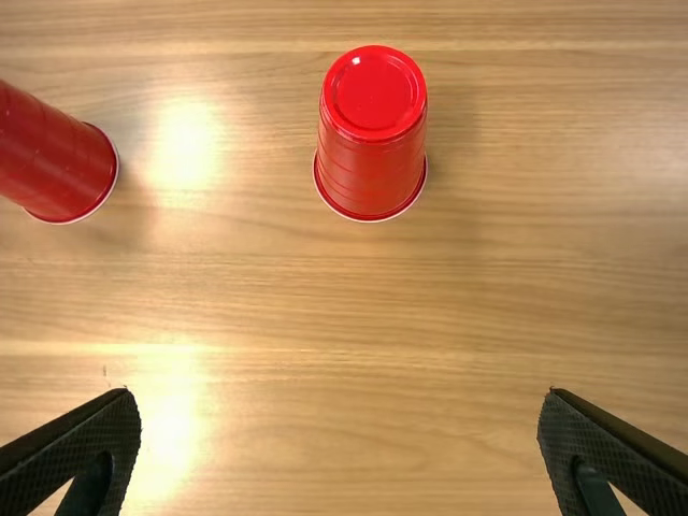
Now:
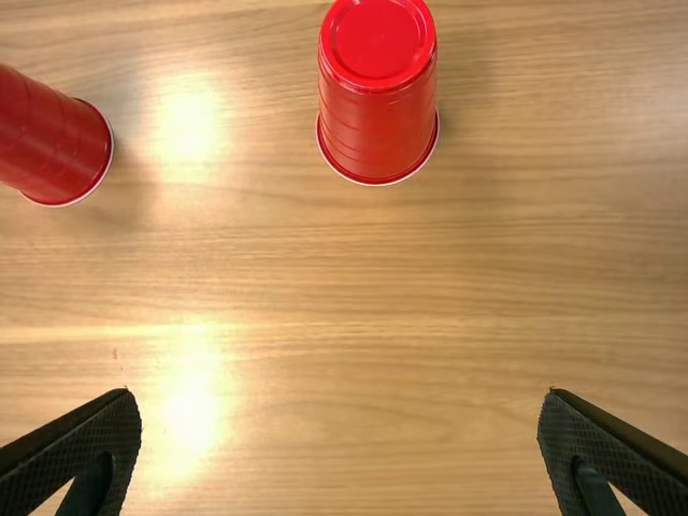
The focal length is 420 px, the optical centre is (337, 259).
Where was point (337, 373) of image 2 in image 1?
[320, 399]
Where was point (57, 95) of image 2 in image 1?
[69, 120]
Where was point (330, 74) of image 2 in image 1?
[329, 122]
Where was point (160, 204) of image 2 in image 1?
[159, 228]
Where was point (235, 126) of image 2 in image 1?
[237, 158]
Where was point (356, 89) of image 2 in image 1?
[352, 138]
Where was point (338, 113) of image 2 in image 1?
[334, 156]
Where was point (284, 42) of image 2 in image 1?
[287, 84]
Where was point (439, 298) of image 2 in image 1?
[420, 331]
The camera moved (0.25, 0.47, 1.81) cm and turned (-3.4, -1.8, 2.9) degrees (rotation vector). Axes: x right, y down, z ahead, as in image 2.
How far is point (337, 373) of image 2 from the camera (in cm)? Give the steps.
In image 1: (320, 399)
Lens distortion: small
With the camera's turn undone = (320, 399) rotated by (3.4, 1.8, -2.9) degrees = (340, 372)
Parallax in x = 340 - 337 = 3 px, too small to triangulate
Depth by eye: about 31.4 cm
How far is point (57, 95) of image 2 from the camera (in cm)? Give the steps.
In image 1: (69, 120)
Lens distortion: small
With the camera's turn undone = (69, 120) rotated by (3.4, 1.8, -2.9) degrees = (75, 108)
Parallax in x = 75 - 57 = 18 px
Pixels from centre = 75 - 337 = -262 px
Depth = (focal length * move right - pixels from centre * move ahead) / parallax = (420 * 0.25 - (-262) * 1.81) / 18 = (105 - (-474.22)) / 18 = 579.22 / 18 = 32.2 cm
